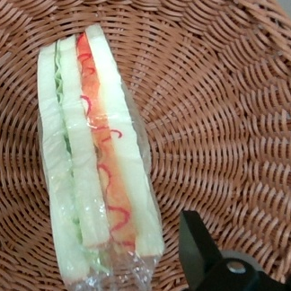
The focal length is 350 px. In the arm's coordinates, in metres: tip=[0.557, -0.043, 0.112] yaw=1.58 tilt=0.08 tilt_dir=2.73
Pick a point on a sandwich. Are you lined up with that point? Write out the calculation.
Sandwich: at (96, 164)
Where the gripper would land: (79, 216)
Gap right in the picture: about 0.008 m
Gap up in the picture: about 0.023 m
Picture right, in the arm's axes = (cos(yaw), sin(yaw)) = (cos(1.58), sin(1.58)) = (-0.009, 1.000)
Picture up, in the arm's axes = (-sin(yaw), cos(yaw)) = (-1.000, -0.009)
Move = gap right * picture right + gap up * picture up = 0.008 * (-0.009, 1.000) + 0.023 * (-1.000, -0.009) = (-0.023, 0.008) m
Goal = tip + move = (0.557, -0.043) + (-0.023, 0.008) = (0.534, -0.035) m
Distance to move = sqrt((-0.023)^2 + 0.008^2) = 0.024 m
Lined up (within 0.02 m)? 0.024 >= 0.02, so no
